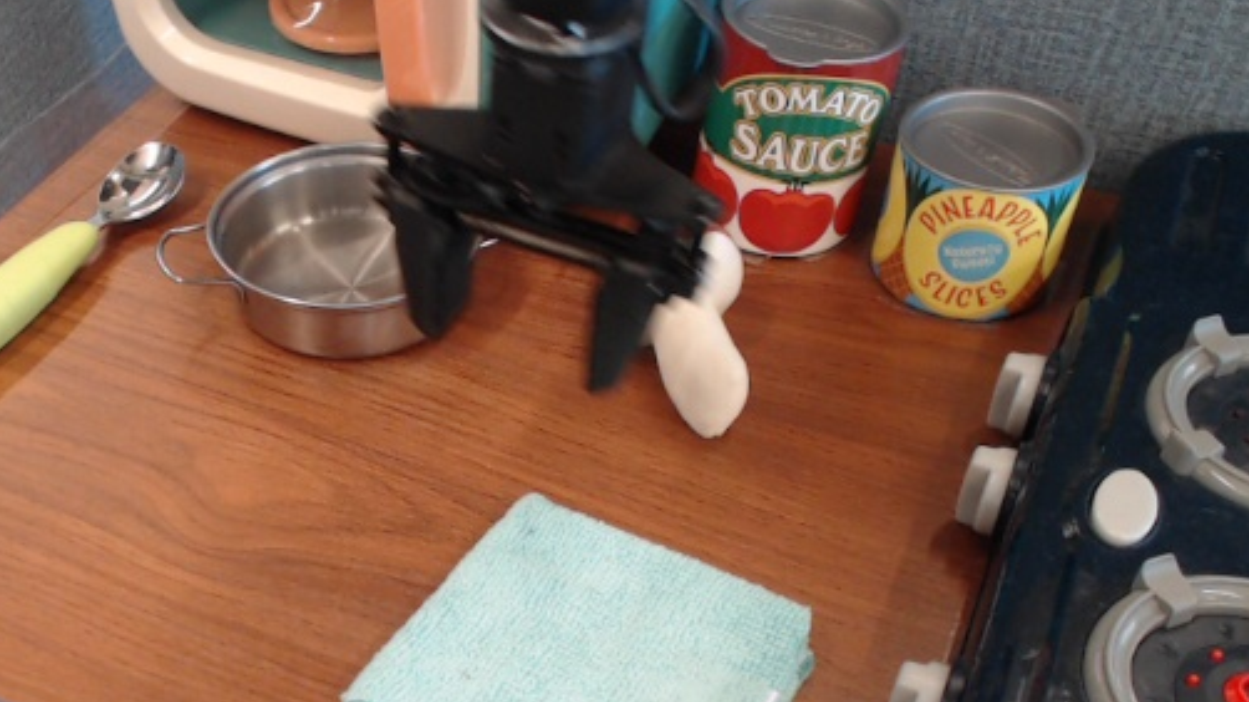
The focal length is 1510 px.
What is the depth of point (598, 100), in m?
0.395
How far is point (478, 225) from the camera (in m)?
0.435
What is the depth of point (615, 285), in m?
0.415
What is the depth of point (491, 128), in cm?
40.2
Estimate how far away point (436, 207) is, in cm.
42.8
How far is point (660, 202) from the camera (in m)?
0.404
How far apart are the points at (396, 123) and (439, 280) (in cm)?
4.8
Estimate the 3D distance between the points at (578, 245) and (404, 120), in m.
0.060
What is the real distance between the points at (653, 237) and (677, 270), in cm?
1.1
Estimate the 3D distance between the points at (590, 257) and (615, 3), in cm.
7.2
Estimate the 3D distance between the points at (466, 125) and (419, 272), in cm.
4.5
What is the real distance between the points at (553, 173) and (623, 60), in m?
0.035
